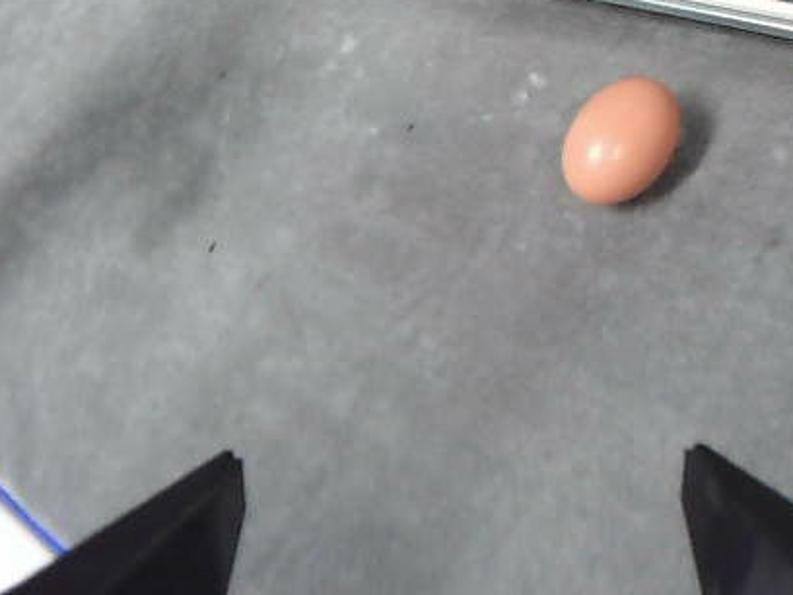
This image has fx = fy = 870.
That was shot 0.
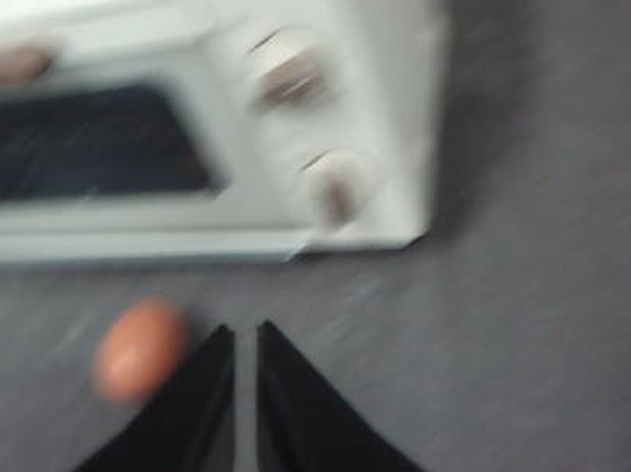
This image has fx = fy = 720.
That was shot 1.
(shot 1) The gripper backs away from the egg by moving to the right.
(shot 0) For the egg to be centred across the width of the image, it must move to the left.
